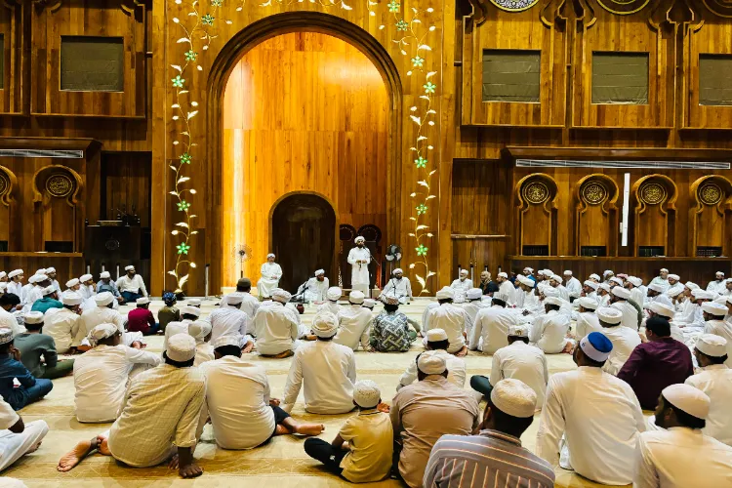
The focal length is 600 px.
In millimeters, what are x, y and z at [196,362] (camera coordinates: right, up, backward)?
(-1198, -839, -4242)

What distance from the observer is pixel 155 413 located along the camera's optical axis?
125 inches

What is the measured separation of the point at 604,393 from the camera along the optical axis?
9.90ft

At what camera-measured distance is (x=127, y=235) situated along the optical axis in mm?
9953

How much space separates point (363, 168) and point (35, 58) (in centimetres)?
632

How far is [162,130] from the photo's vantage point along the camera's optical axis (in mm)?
10172

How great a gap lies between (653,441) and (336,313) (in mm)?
4805

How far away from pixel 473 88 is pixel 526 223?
8.47 ft

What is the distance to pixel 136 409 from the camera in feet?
10.5

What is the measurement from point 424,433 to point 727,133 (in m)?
10.8

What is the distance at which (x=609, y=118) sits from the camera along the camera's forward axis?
427 inches

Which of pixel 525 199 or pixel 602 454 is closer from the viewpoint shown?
pixel 602 454

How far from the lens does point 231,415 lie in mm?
3520

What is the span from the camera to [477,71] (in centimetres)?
1070

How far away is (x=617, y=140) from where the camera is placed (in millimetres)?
10977

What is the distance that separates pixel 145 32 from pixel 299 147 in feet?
12.0

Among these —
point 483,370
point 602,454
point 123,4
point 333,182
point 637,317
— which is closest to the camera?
point 602,454

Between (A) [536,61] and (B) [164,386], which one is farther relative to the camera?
(A) [536,61]

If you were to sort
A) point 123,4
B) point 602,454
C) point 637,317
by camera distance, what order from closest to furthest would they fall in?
1. point 602,454
2. point 637,317
3. point 123,4

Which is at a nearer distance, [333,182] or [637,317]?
[637,317]

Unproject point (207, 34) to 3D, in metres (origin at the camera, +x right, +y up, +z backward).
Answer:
(-2.72, 3.59, -10.29)

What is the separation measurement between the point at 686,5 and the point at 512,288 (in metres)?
6.43

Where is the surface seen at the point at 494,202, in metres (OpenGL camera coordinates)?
(2.42, 0.78, -11.31)
